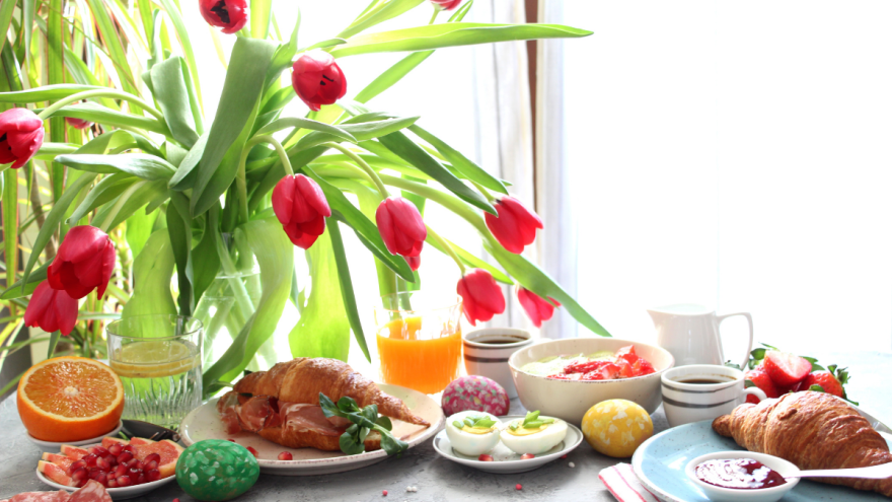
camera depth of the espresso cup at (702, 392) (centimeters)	77.6
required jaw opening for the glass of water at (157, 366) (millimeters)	75
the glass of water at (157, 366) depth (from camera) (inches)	31.5
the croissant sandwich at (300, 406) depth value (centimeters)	78.6
